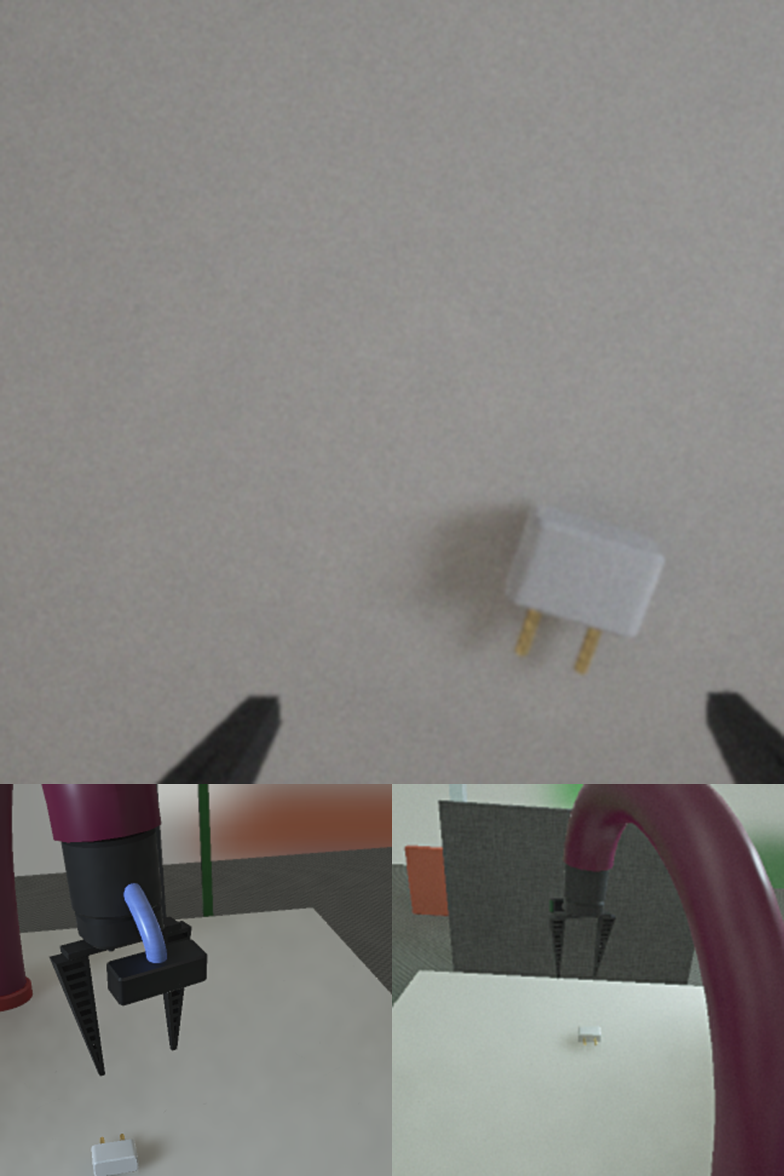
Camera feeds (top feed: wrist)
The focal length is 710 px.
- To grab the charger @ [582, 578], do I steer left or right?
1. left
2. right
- 2
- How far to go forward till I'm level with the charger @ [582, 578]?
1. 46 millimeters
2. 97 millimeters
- 2
